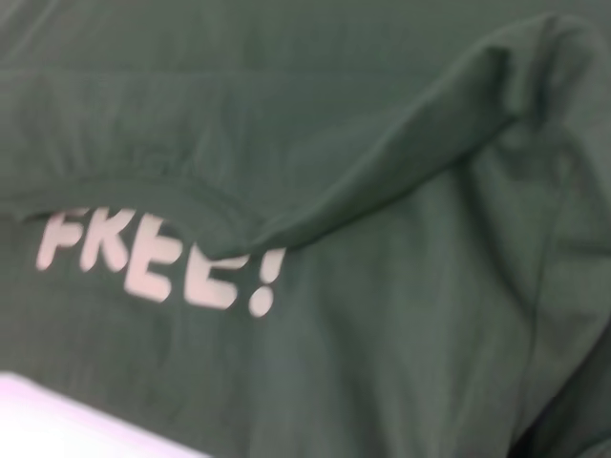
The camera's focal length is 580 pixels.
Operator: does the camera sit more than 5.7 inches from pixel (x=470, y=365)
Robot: yep
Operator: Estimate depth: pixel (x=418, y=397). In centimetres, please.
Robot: 22.5 centimetres
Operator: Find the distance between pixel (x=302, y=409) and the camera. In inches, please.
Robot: 9.6 inches
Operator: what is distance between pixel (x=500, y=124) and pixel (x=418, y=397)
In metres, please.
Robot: 0.117 metres
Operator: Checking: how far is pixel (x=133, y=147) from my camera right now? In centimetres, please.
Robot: 33.6 centimetres
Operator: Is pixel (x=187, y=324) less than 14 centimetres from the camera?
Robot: nope
